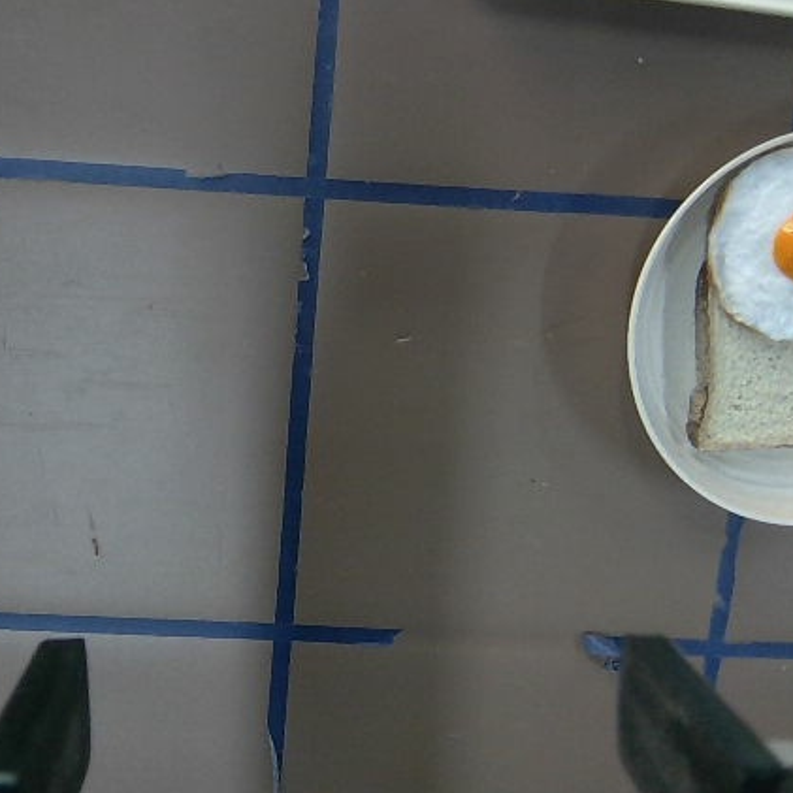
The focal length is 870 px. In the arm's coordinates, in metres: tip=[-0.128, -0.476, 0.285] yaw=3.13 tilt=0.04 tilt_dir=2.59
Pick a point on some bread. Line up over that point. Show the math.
Bread: pixel (765, 390)
Spot straight below the gripper: (284, 381)
Error right in the image ≈ 0.241 m
Error up in the image ≈ -0.007 m
Image right, in the arm's axes = (cos(yaw), sin(yaw)) = (cos(3.13), sin(3.13)) = (-1.000, 0.012)
Image up, in the arm's axes = (-sin(yaw), cos(yaw)) = (-0.012, -1.000)
Move = error right · image right + error up · image up = 0.241 · (-1.000, 0.012) + (-0.007) · (-0.012, -1.000) = (-0.241, 0.010) m
Goal = tip + move = (-0.128, -0.476) + (-0.241, 0.010) = (-0.369, -0.466) m
Distance to move = √((-0.241)² + 0.010²) = 0.241 m
Lined up before moving (within 0.02 m)? 0.241 ≥ 0.02, so no
